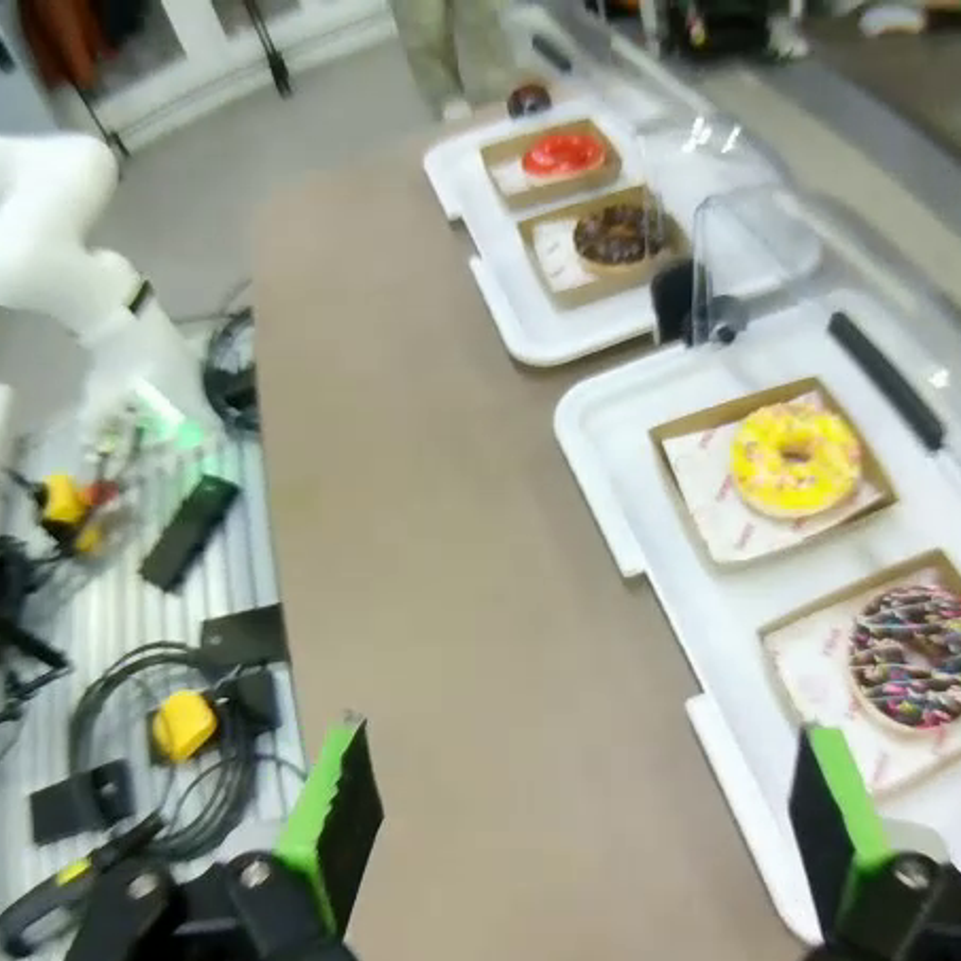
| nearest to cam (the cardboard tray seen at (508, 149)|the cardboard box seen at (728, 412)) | the cardboard box |
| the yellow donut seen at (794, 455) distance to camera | 54.2 centimetres |
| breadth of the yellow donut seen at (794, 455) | 9.2 centimetres |
